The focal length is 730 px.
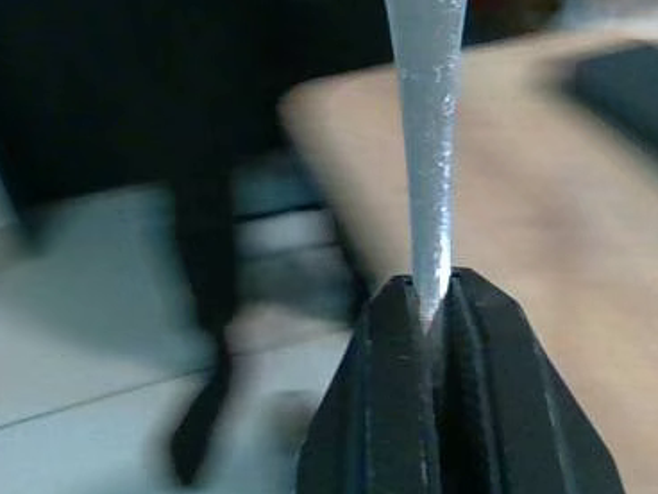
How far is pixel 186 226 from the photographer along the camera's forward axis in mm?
851

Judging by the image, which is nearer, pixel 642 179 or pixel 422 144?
pixel 422 144

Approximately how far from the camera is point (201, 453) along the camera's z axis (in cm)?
97.9

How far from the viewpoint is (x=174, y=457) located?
3.184ft

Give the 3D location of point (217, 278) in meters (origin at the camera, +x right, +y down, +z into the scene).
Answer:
(-0.139, 0.037, 0.923)

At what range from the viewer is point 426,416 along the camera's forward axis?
74 mm

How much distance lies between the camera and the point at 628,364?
19.8cm

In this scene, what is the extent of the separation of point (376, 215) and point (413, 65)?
16.5cm

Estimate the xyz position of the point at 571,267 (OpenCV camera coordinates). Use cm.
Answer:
(7.7, 0.6, 22.8)

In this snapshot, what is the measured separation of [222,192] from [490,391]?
778 mm

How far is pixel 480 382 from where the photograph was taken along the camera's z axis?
0.256 ft

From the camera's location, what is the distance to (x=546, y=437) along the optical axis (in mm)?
71

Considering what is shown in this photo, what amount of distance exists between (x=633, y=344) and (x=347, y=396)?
0.151 meters

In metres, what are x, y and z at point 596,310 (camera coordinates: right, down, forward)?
(0.079, 0.018, 0.214)

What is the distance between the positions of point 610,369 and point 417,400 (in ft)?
0.463

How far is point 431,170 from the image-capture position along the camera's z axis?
10.0cm

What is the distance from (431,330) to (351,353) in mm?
15

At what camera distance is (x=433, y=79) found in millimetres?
101
